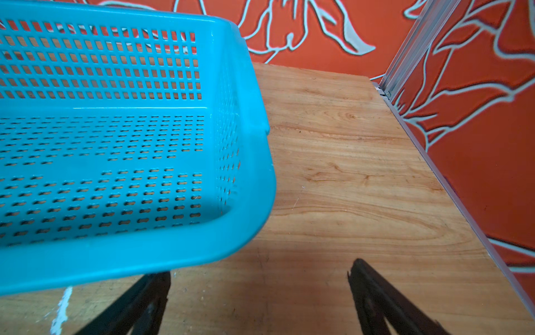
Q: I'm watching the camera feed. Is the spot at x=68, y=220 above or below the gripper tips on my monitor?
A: above
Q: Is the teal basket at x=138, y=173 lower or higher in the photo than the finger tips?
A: higher
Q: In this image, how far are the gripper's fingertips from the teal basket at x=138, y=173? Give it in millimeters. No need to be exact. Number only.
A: 161
